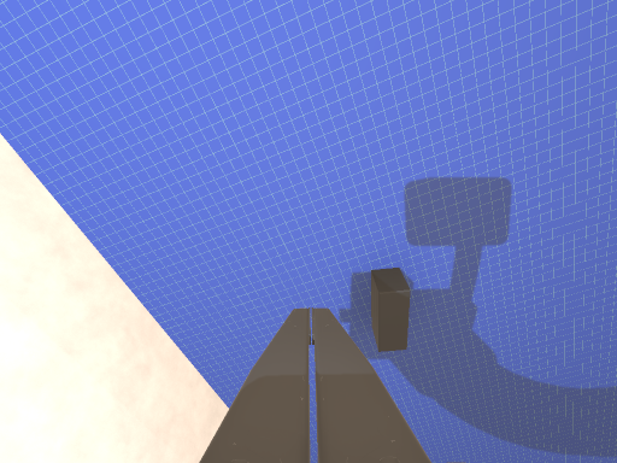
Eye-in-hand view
Of the surface at <144, 39> and the surface at <286, 296>, the one farther from the camera is the surface at <286, 296>.
Relative to the camera, the block seen at <389, 309> sits at a depth of 25.6 cm.
For the surface at <345, 304> versus the surface at <144, 76>, the deeper object is the surface at <345, 304>.
